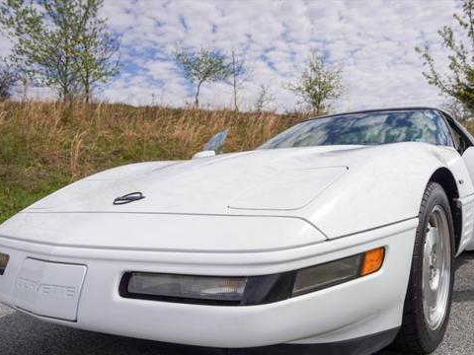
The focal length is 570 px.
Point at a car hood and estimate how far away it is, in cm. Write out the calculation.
Position in the image: (268, 186)
Opposite edges: (27, 210), (469, 182)
Span in pixels = sqrt((469 - 27)**2 + (210 - 182)**2) = 443 px
Actual span ~ 172.7 cm
Distance from the camera = focal length * actual span / span in pixels = 570 * 172.7 / 443 = 222.2 cm
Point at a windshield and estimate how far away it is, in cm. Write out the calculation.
Position in the image: (366, 129)
Opposite edges: (260, 147), (445, 125)
Span in pixels = sqrt((445 - 260)**2 + (147 - 125)**2) = 186 px
Actual span ~ 109.1 cm
Distance from the camera = focal length * actual span / span in pixels = 570 * 109.1 / 186 = 334.3 cm
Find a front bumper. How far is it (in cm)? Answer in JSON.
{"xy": [225, 322], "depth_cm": 176.9}
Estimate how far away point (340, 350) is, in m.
1.973
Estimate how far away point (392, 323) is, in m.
2.099
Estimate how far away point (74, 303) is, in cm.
188.8
